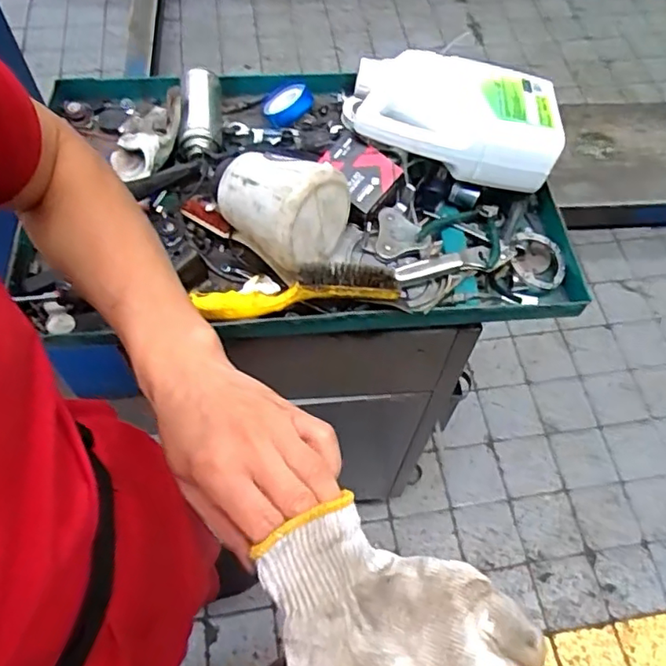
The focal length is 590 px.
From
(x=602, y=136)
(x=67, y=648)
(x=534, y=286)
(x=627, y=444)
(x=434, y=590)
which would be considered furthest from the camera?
(x=602, y=136)

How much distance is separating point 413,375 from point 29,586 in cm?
58.6

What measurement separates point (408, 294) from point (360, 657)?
463 mm

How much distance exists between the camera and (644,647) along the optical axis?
1.360 metres

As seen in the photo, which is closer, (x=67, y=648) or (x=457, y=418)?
(x=67, y=648)

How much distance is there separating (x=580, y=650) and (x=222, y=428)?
135.3cm

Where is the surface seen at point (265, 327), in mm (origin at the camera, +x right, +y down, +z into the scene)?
(-80, -7, 693)

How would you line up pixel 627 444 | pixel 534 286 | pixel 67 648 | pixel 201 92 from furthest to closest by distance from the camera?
pixel 627 444
pixel 201 92
pixel 534 286
pixel 67 648

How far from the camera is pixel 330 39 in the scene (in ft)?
8.223

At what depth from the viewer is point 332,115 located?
35.68 inches

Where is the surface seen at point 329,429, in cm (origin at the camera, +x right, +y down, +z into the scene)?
(-0.2, 6.2, 37.9)

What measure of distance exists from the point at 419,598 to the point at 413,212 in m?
0.540

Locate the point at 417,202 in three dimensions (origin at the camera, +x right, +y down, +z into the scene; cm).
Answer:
(11.5, -17.7, 80.3)

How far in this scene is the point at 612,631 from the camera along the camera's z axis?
4.531ft

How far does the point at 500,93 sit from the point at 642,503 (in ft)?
4.097

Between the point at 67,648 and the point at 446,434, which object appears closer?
the point at 67,648

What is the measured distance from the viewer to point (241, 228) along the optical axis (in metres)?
0.712

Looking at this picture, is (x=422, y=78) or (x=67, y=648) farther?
(x=422, y=78)

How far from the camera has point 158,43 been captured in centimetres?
256.8

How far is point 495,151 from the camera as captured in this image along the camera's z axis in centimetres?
70.7

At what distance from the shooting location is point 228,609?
4.439ft

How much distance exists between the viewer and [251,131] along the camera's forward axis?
0.869m

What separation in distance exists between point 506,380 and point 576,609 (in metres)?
0.607
